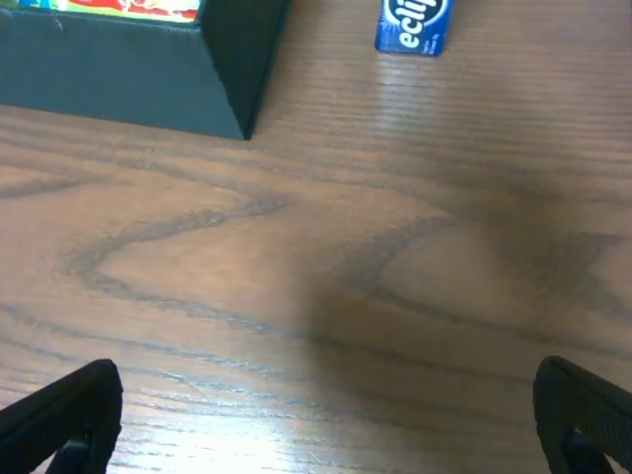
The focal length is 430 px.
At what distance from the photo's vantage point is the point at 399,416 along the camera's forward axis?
0.179 metres

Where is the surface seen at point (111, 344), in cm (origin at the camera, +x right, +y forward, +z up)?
(-9.5, 19.9, -5.0)

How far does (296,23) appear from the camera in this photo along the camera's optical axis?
25.4cm

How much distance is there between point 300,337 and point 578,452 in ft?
0.424

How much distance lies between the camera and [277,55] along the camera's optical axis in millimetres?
247

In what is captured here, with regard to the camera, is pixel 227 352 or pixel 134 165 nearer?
pixel 227 352

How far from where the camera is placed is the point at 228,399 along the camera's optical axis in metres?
0.187

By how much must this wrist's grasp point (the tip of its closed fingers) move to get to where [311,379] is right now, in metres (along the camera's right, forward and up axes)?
(-0.003, 0.092, -0.028)

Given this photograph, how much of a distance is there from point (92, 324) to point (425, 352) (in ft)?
0.509

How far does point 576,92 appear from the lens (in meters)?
0.226

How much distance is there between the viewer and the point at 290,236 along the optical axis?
0.210 m

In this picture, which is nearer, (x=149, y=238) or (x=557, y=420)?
(x=557, y=420)

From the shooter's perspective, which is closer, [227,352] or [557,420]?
[557,420]

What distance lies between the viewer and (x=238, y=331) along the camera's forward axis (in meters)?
0.197

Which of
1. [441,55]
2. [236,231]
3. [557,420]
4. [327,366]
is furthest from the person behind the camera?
[441,55]

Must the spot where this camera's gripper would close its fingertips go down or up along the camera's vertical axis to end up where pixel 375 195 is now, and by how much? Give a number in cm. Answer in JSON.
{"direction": "up", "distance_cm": 5.5}

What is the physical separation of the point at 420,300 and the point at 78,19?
0.184 metres

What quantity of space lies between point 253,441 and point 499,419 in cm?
10.4

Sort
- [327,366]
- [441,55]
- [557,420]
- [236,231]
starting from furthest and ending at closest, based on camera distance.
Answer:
[441,55]
[236,231]
[327,366]
[557,420]

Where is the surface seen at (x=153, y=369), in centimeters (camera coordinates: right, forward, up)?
(-7.4, 19.4, -6.0)

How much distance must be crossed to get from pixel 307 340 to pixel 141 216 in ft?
0.348

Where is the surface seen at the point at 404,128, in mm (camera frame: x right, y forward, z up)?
(47, 225, 57)

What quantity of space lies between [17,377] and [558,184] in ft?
0.898

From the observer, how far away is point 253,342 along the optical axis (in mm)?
194

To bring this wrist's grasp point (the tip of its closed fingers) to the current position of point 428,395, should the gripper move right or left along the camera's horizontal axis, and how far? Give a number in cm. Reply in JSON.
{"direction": "right", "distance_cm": 4.7}

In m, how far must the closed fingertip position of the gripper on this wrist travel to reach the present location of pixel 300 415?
0.097

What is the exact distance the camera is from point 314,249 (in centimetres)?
20.7
